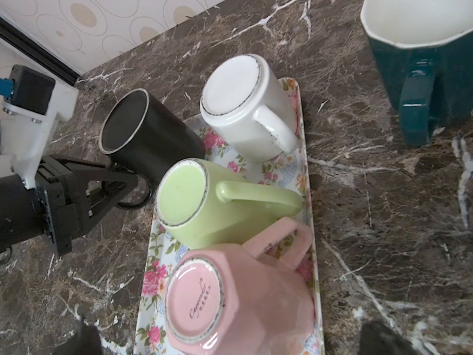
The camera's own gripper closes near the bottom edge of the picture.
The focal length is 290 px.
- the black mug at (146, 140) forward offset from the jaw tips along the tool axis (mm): 227
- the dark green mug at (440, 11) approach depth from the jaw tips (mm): 186
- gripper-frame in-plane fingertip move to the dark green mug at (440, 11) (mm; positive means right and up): 157, 94
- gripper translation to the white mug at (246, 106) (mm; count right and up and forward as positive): 11, 22, 204
